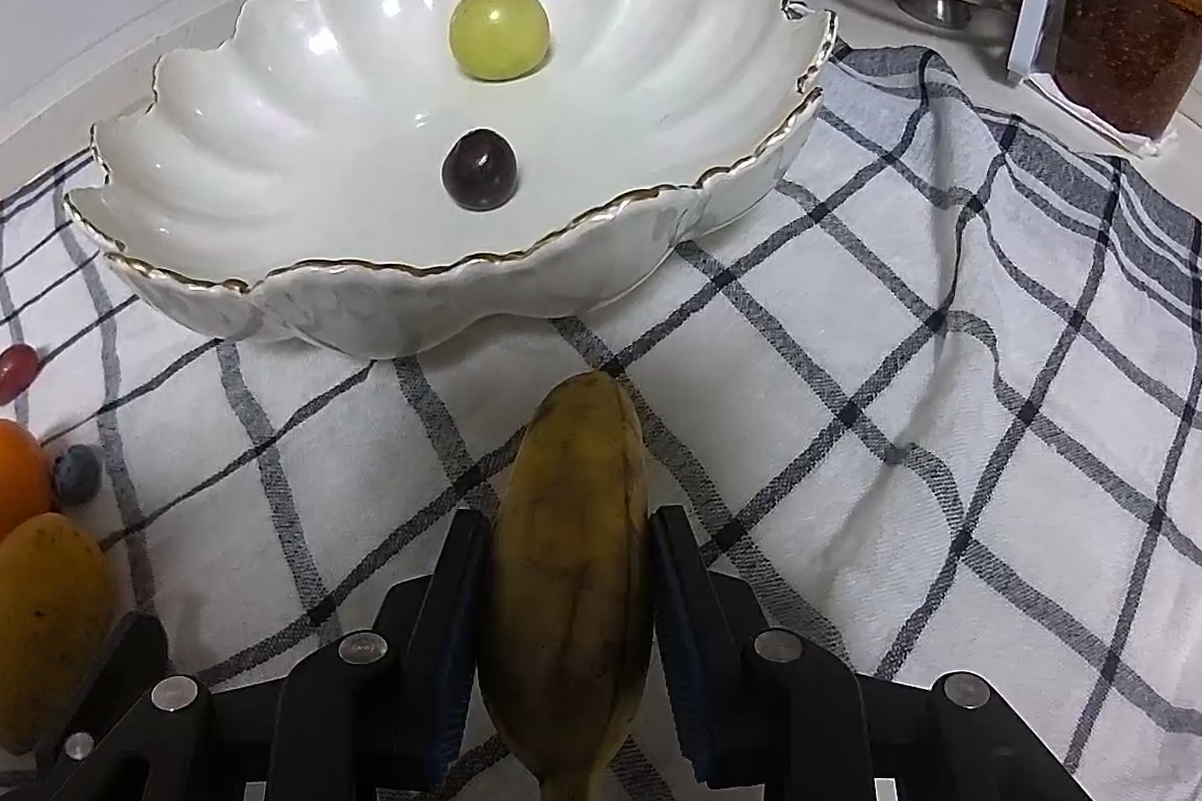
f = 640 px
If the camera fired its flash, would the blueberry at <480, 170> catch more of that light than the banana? no
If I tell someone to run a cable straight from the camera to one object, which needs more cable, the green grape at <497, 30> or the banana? the green grape
